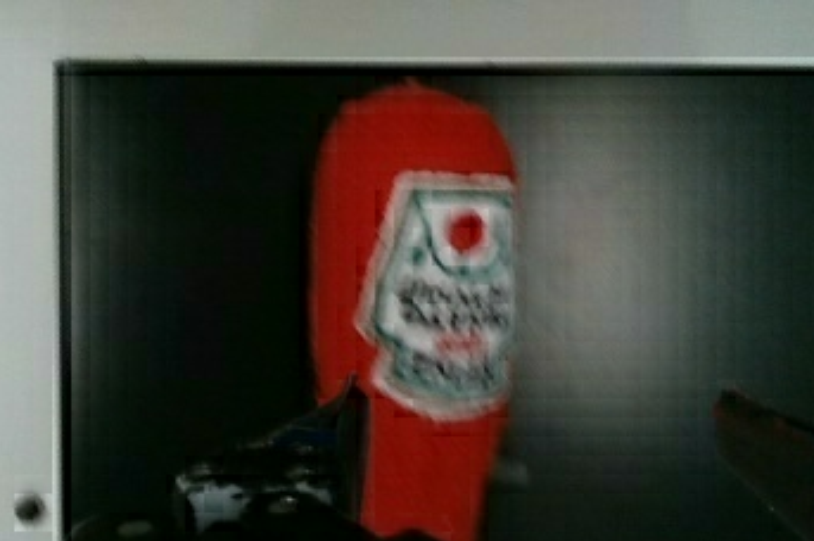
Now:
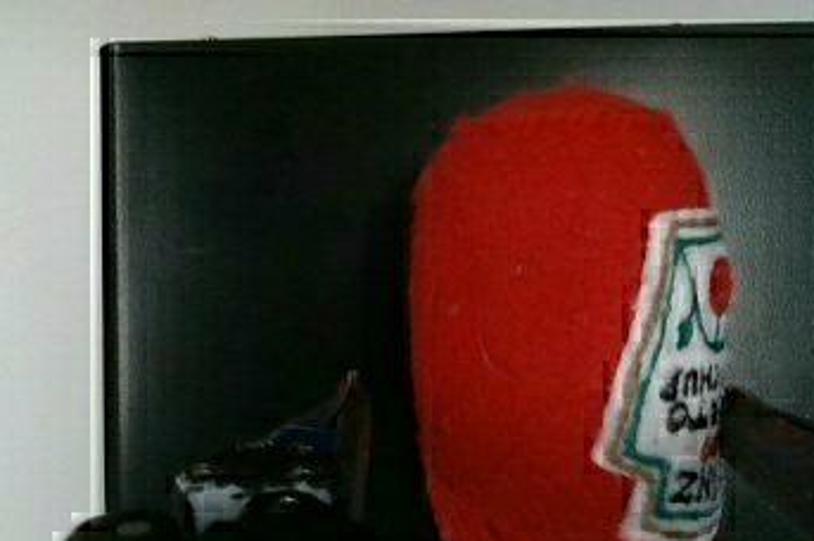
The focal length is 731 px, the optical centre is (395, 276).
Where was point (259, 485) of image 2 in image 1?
on the gripper
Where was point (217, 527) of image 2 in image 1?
on the gripper
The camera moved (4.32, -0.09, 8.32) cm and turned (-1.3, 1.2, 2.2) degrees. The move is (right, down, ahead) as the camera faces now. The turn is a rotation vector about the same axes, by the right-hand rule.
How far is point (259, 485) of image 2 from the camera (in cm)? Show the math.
Match in image 1: it moves with the camera, so can't triangulate
Depth by eye ≈ 10.7 cm
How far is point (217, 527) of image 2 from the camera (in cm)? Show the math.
Match in image 1: it moves with the camera, so can't triangulate
Depth by eye ≈ 10.4 cm
